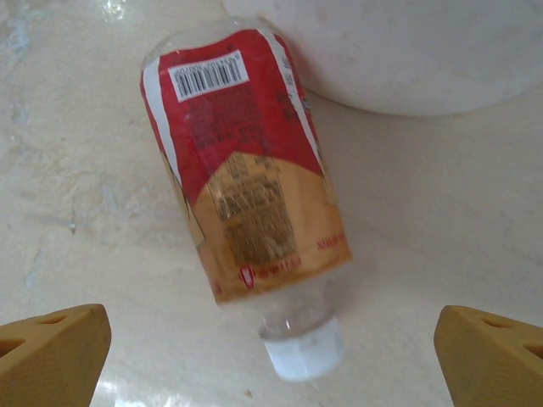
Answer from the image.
the bottle located at (226, 105) longest visible dimension: 13.3 centimetres
distance from camera to the bottle located at (226, 105): 11.1 centimetres
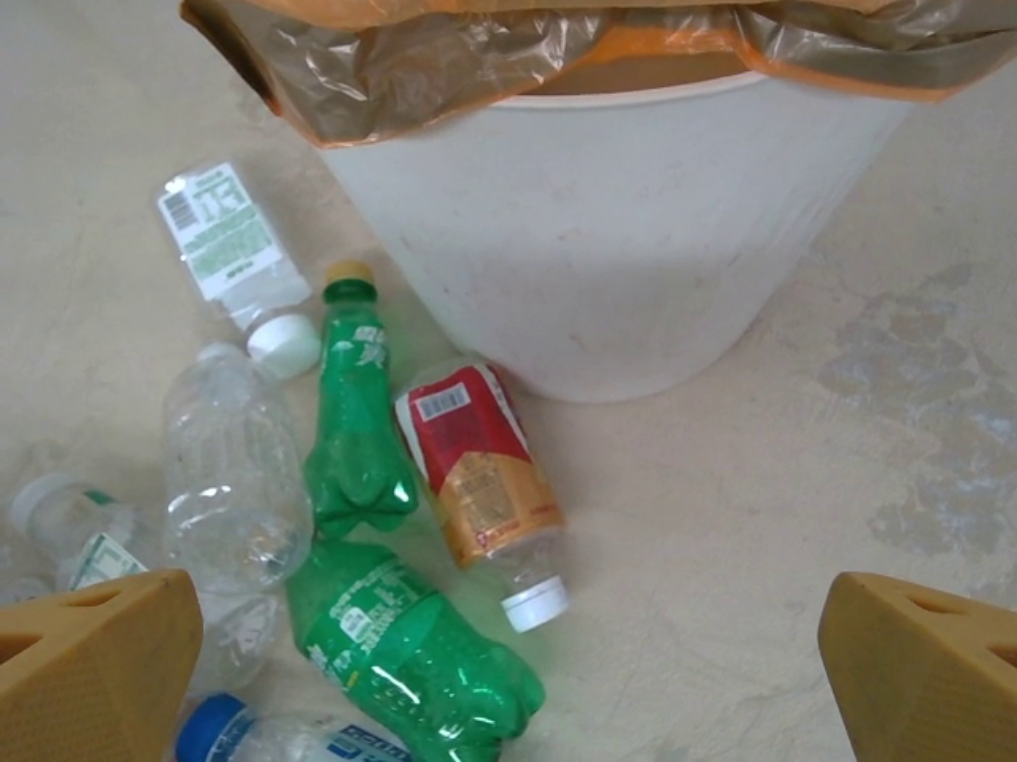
the white cap located at (537, 604) longest visible dimension: 2.9 centimetres
distance from camera to the white cap located at (537, 604): 28.7 centimetres
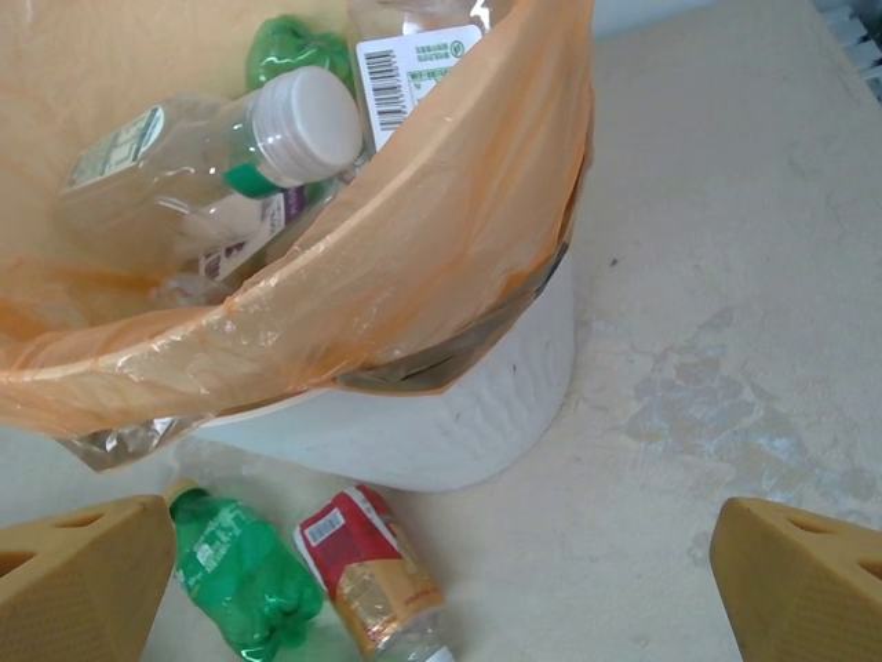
distance from camera to the white cap located at (305, 113): 20.0 centimetres
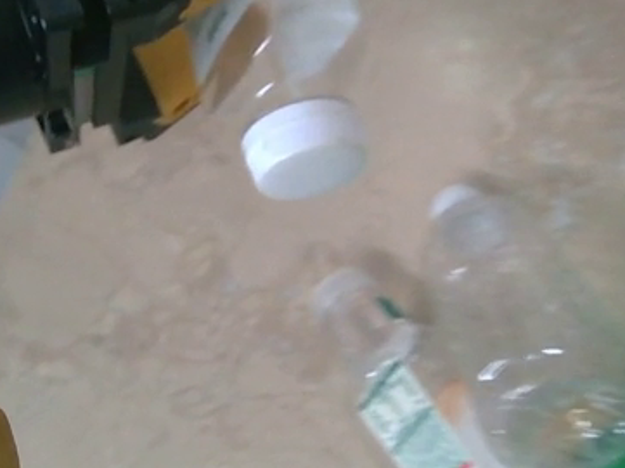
distance from camera to the white cap located at (302, 149): 20.0 centimetres
